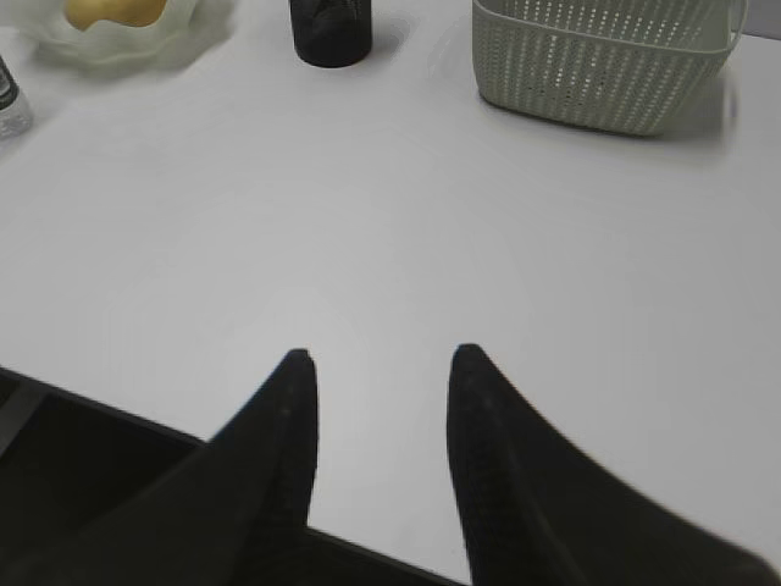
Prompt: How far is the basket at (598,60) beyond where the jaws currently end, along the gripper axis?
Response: 15 inches

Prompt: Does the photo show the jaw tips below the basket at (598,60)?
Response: Yes

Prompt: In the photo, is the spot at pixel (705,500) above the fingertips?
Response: No

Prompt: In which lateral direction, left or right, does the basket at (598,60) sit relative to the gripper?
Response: Right

